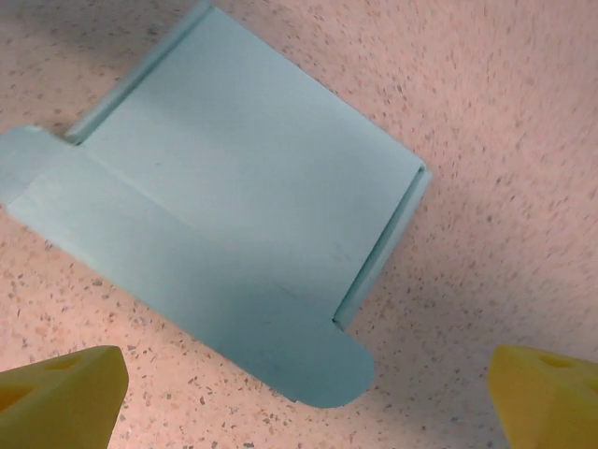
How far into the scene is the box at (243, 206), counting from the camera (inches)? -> 6.8 inches
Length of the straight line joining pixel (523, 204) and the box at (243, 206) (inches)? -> 8.3 inches
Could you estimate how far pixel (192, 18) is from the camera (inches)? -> 7.3 inches
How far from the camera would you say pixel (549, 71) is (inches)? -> 11.8 inches
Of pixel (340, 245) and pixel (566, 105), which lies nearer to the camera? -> Pixel (340, 245)
